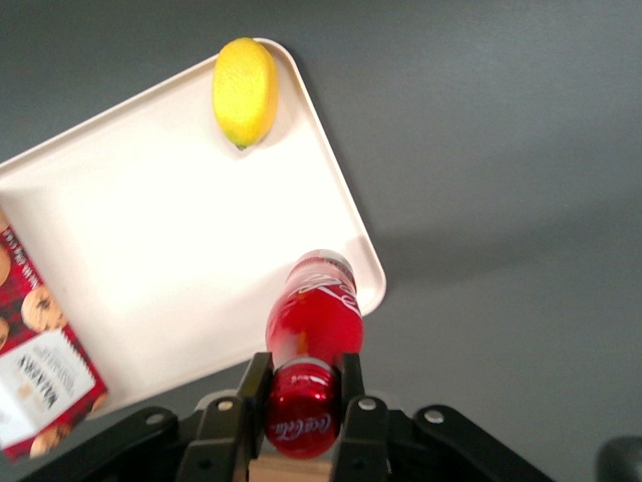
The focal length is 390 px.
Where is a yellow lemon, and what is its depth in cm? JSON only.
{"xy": [246, 93], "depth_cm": 29.3}
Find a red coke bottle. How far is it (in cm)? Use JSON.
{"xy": [312, 319], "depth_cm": 18.9}
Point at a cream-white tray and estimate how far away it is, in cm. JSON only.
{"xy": [129, 242], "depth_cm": 36.5}
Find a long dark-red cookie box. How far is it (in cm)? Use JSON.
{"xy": [35, 347], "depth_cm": 34.4}
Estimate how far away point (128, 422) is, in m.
0.101
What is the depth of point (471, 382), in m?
0.381
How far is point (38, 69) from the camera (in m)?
0.337
